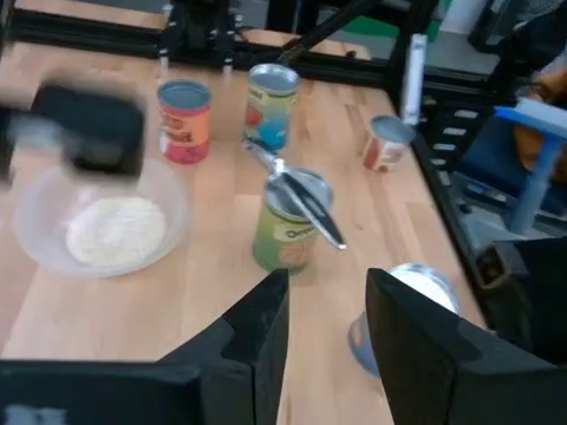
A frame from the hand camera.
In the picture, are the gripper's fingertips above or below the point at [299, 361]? Above
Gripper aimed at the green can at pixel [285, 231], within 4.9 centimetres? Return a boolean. False
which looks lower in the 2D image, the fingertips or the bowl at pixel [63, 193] The fingertips
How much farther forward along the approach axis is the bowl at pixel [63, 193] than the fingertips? 28.2 centimetres
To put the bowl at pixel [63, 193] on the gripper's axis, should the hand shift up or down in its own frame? Down
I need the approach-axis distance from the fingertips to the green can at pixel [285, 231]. 24.0 centimetres
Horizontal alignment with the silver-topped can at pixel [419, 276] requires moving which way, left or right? Right
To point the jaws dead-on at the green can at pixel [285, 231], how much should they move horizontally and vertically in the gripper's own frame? Left 1.6 centimetres and down 8.2 centimetres
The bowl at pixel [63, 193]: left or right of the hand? Left
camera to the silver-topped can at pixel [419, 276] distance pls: 33.1 centimetres
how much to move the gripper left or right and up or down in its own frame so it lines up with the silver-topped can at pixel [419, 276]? Right 10.1 centimetres and down 10.7 centimetres
